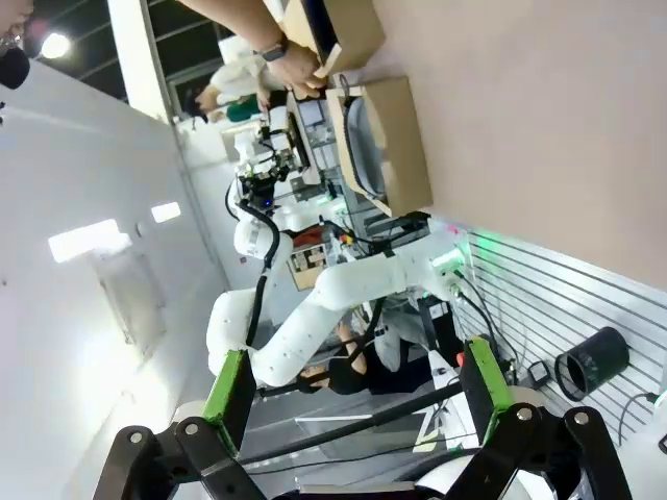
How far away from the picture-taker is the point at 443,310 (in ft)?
7.575

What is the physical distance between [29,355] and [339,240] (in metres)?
2.252

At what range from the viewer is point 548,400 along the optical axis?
0.692m

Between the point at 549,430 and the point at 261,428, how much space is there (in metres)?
4.675

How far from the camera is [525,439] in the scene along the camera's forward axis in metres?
0.085

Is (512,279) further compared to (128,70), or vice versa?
(128,70)

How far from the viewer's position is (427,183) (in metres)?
0.667

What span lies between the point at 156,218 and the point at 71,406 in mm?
2457

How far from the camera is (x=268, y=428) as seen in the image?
4.197 metres

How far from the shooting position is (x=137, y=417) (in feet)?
7.879

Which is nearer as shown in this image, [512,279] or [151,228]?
[512,279]

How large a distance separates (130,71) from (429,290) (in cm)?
493.0

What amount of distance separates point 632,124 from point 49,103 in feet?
10.325

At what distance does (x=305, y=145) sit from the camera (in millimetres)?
2408

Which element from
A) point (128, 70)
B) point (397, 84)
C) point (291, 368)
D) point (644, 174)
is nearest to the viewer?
point (644, 174)

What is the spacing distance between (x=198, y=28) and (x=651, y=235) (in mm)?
5504

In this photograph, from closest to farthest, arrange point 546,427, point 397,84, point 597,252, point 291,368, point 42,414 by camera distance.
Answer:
point 546,427, point 597,252, point 397,84, point 291,368, point 42,414

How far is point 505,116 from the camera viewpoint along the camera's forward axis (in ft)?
1.235

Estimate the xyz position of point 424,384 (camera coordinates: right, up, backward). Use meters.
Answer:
(0.782, -1.102, -3.094)

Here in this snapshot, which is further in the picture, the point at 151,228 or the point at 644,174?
the point at 151,228

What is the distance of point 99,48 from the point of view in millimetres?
3948

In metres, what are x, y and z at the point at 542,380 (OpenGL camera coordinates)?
(0.430, -0.255, -0.676)

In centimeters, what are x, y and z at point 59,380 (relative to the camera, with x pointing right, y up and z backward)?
(-159.1, -71.9, -172.1)
